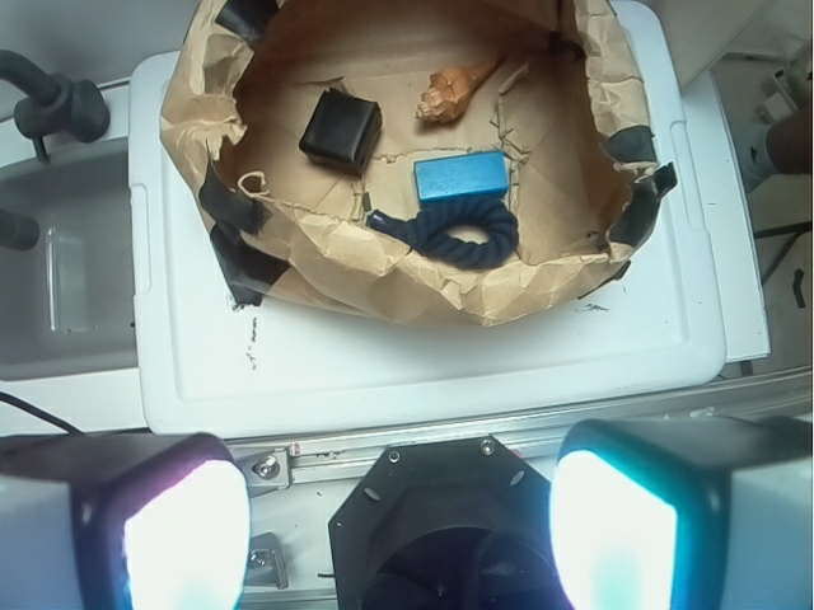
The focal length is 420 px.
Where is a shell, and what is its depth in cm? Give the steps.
Position in the image: (453, 92)
Edge pixels: (438, 73), (470, 97)
Size in the image = √((470 − 438)² + (97 − 73)²) = 40 px
Real size ≈ 2.8 cm
Distance from the camera = focal length × real size / size in the image = 420 × 2.8 / 40 = 29.4 cm
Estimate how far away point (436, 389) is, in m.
0.287
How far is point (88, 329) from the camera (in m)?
0.304
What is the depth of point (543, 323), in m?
0.288
